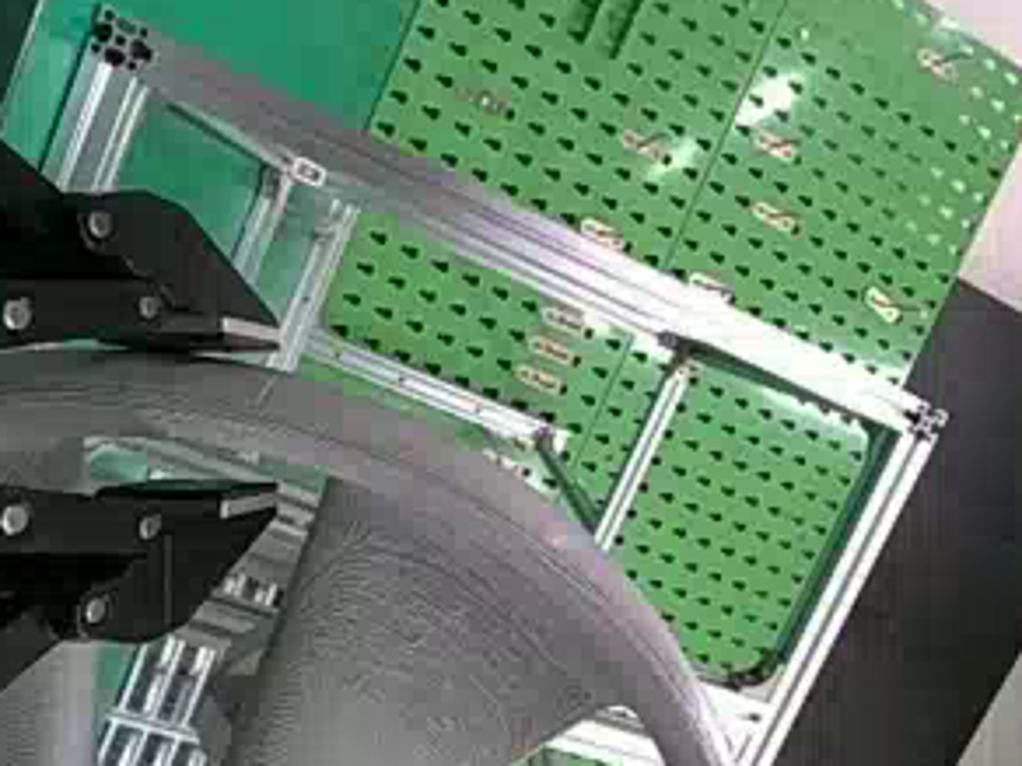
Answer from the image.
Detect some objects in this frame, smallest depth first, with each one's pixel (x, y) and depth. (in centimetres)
- aluminum profile frame: [106, 110]; 31.3 cm
- green pegboard panel: [404, 295]; 115.4 cm
- green pegboard panel: [600, 456]; 127.0 cm
- green pegboard panel: [743, 501]; 133.9 cm

